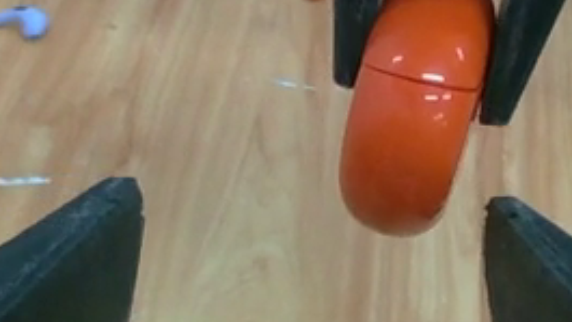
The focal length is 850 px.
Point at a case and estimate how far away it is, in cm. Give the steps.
Pixel: (415, 124)
Edge pixels: (355, 85), (476, 116)
Size in pixels = sqrt((476 - 355)^2 + (116 - 85)^2) = 125 px
Real size ≈ 2.0 cm
Distance = focal length * real size / size in pixels = 850 * 2.0 / 125 = 13.6 cm
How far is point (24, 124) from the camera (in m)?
0.432
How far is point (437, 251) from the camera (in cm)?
40.1
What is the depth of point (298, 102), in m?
0.452
